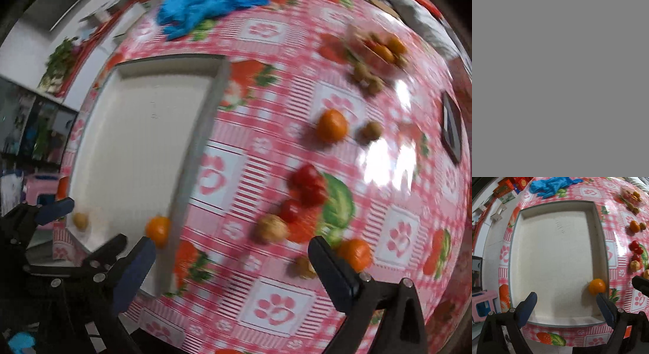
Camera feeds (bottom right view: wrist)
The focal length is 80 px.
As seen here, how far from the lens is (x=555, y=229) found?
0.638 feet

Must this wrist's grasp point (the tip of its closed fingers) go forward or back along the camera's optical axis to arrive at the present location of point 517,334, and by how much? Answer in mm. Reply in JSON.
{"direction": "back", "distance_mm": 87}

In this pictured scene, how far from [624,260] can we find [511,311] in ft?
0.782

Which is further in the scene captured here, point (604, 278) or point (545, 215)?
point (545, 215)

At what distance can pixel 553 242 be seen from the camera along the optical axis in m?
0.191

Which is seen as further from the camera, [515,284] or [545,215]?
[545,215]

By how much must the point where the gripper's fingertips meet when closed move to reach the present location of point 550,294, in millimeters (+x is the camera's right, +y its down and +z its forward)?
(-31, 23, 49)

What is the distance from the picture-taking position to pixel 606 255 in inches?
5.62

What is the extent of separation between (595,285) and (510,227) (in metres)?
0.262

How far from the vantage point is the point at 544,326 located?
0.141m

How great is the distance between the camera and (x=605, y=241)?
0.469 feet

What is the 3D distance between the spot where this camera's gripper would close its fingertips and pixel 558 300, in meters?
0.058

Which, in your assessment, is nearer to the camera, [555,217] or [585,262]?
[585,262]

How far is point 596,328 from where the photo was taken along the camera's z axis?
5.95 inches

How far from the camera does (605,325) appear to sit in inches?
5.85

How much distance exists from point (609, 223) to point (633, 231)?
0.284 ft

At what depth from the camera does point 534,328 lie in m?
0.173

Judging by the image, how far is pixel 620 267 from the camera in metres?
0.163

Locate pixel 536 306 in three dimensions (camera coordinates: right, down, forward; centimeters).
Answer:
(-6.0, 9.7, 17.8)

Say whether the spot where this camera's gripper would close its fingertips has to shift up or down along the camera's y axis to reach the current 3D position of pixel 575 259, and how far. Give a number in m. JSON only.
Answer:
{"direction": "up", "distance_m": 0.055}

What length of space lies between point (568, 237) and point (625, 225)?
18.0cm

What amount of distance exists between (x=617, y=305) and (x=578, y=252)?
0.161 meters

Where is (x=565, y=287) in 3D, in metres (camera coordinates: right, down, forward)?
(0.009, 0.047, 0.175)

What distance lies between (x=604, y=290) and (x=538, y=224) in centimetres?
22.4

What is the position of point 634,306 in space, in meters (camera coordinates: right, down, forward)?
(0.200, 0.109, 0.140)
